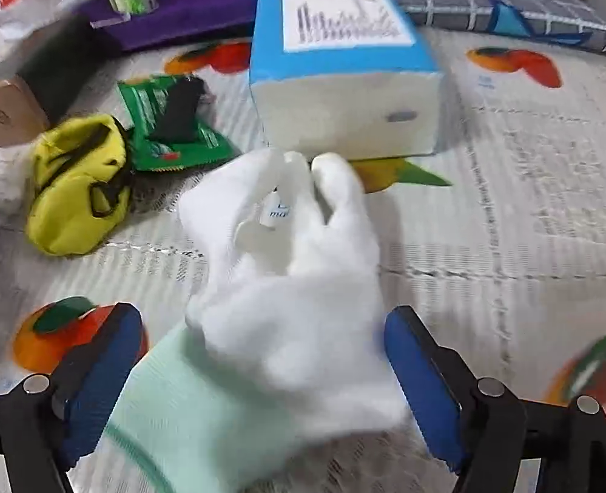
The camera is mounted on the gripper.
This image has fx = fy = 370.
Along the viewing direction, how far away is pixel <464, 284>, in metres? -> roughly 0.150m
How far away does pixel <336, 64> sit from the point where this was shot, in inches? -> roughly 5.9in
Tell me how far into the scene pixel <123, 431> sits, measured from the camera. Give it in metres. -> roughly 0.120m
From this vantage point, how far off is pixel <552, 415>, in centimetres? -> roughly 6.6cm
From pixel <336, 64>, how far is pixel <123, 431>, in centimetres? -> roughly 17.6cm
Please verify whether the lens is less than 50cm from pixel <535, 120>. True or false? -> true
